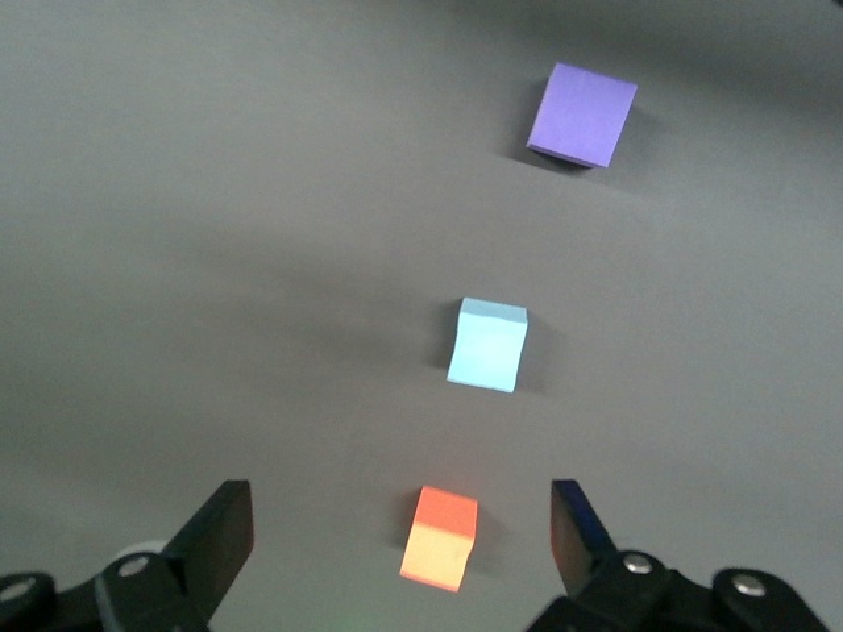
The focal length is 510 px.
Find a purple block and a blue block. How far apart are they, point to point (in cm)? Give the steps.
Purple block: pixel (584, 115), depth ≈ 38.2 cm
Blue block: pixel (489, 345), depth ≈ 43.7 cm
Difference across the image ≈ 18.8 cm
Depth difference = 43.7 − 38.2 = 5.5 cm
Distance = √(difference across the image² + depth difference²) = √(18.8² + 5.5²) = 19.6 cm
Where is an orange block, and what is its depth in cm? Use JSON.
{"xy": [440, 537], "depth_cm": 48.2}
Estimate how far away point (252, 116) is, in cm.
46.9
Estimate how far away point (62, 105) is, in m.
0.490
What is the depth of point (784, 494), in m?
0.490
